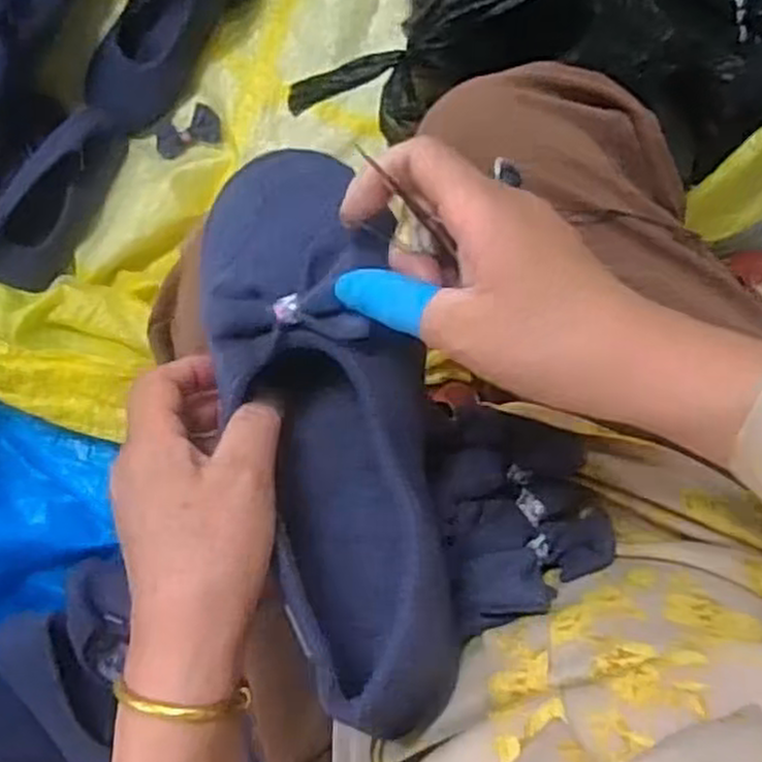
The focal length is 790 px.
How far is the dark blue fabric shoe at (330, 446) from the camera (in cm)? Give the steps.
Edges: (271, 151), (389, 741)
Physical size across the view ≈ 25.5 cm
Apparent size = √((389 − 271)² + (741 − 151)²) = 602 px
Depth = focal length × physical size ÷ apparent size = 790 × 25.5 ÷ 602 = 33.5 cm
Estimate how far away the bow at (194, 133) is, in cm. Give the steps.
Edges: (156, 141), (220, 120)
Physical size across the view ≈ 7.6 cm
Apparent size = √((220 − 156)² + (141 − 120)²) = 67 px
Depth = focal length × physical size ÷ apparent size = 790 × 7.6 ÷ 67 = 89.6 cm
